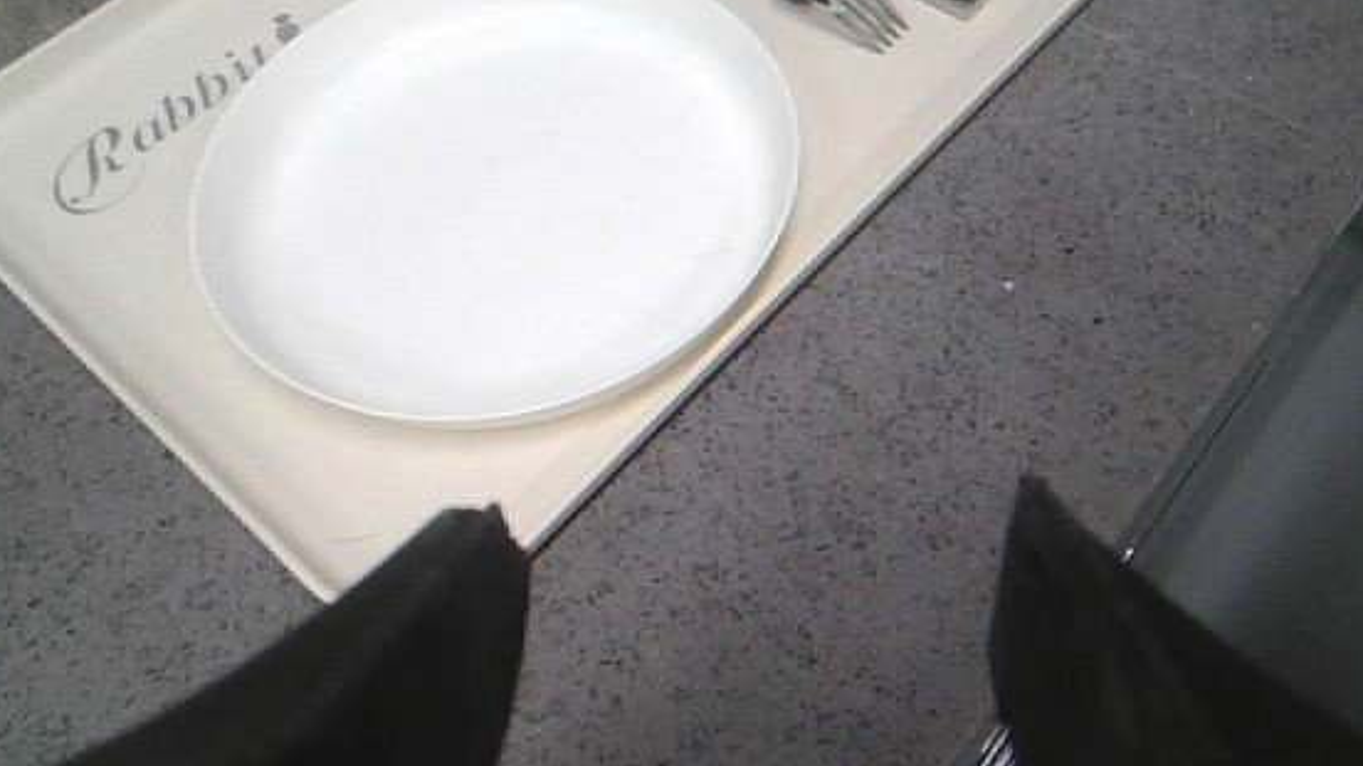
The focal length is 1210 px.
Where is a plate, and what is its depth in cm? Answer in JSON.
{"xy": [492, 193], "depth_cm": 38.4}
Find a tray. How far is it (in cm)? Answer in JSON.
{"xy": [92, 132], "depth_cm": 41.2}
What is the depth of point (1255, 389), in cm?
34.7
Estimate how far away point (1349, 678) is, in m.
0.993
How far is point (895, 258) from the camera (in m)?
0.365
